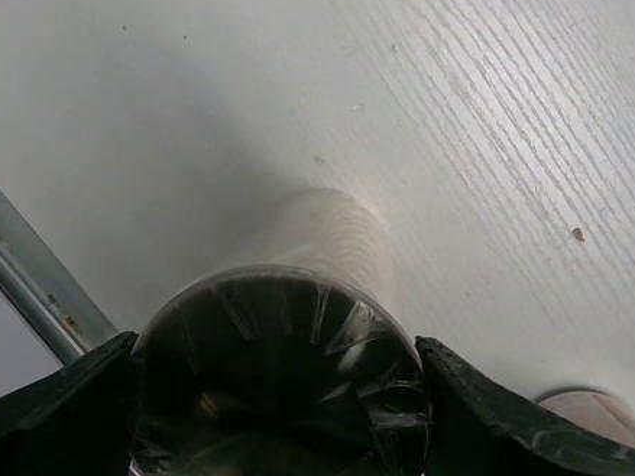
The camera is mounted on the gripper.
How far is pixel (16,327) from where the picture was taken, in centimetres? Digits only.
28.2
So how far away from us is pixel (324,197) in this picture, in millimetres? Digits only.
252
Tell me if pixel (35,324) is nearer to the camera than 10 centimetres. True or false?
False
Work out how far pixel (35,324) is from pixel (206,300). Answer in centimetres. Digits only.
21.8
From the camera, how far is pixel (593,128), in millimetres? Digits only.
248
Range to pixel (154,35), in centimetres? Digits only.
25.4
